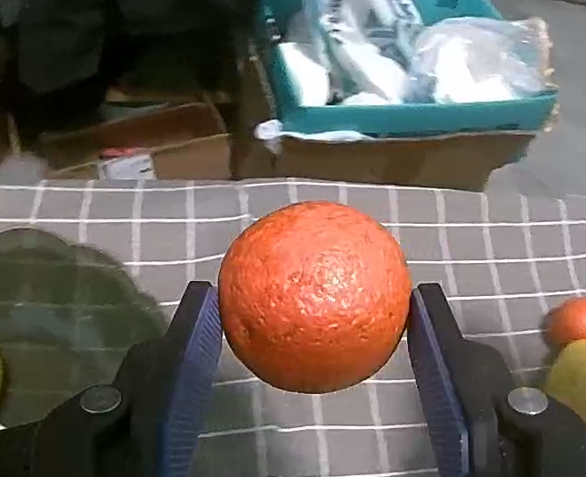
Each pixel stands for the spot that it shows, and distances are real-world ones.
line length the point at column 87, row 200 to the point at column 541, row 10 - 172.9 cm
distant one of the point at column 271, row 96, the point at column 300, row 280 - The point at column 271, row 96
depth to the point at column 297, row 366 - 11.1 cm
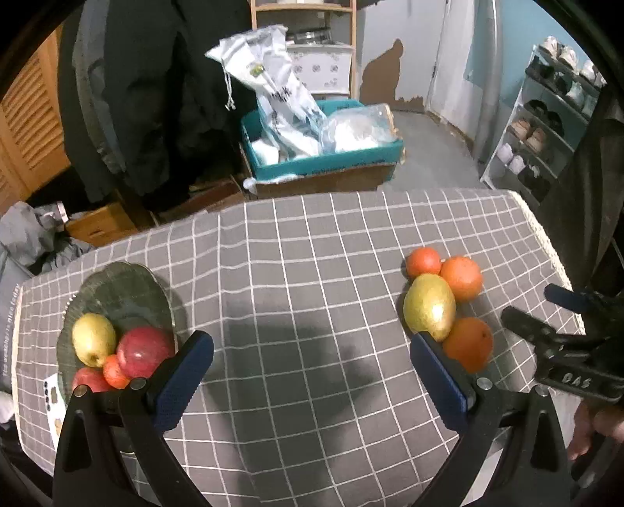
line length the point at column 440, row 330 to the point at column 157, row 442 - 24.7 cm
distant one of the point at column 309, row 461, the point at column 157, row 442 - The point at column 309, row 461
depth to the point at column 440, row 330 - 21.3 cm
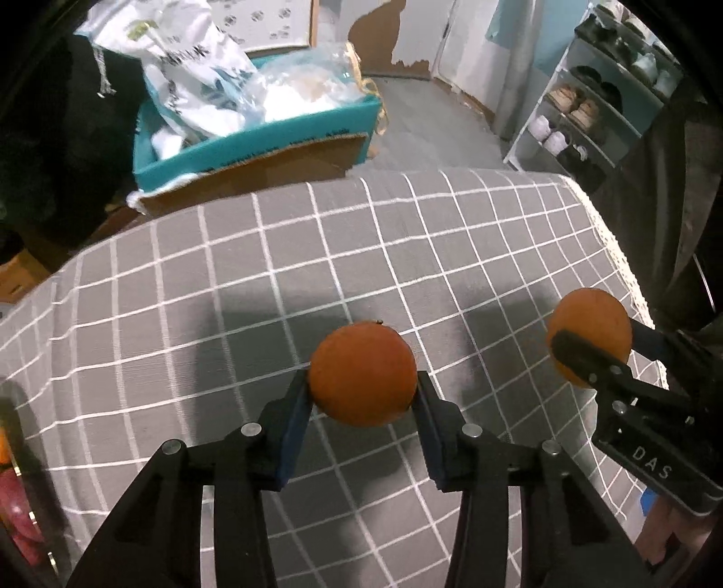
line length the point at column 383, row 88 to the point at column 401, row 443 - 152.3 cm
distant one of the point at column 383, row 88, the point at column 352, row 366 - The point at column 383, row 88
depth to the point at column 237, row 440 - 6.6 cm
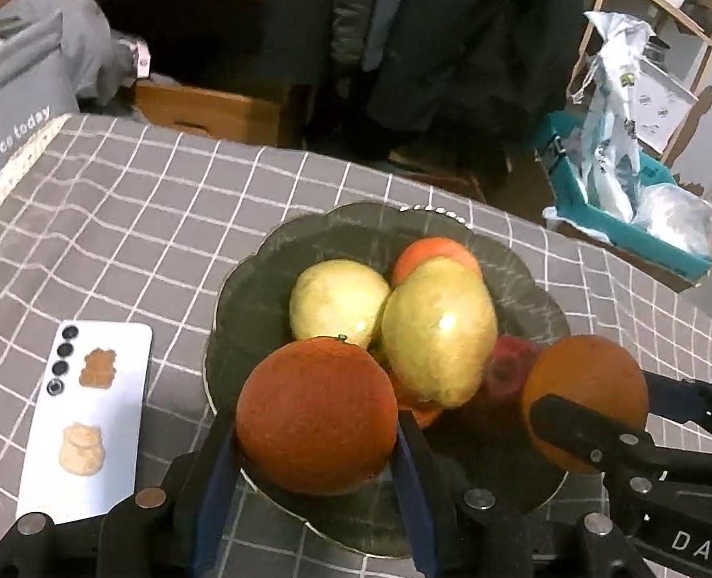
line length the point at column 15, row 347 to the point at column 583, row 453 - 34.0 cm
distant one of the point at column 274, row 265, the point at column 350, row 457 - The point at column 274, row 265
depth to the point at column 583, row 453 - 12.3 cm
